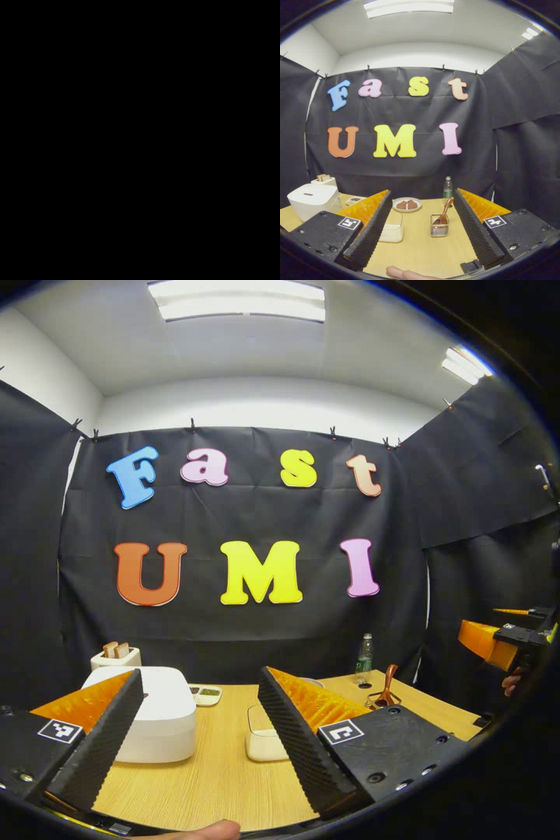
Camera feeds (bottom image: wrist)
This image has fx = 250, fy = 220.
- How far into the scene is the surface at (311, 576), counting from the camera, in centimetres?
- 110.9 centimetres
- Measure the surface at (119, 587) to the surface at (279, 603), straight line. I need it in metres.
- 0.695 metres
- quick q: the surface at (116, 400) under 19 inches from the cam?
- no
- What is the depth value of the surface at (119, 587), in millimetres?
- 877 millimetres
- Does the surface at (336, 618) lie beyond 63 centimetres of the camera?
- yes
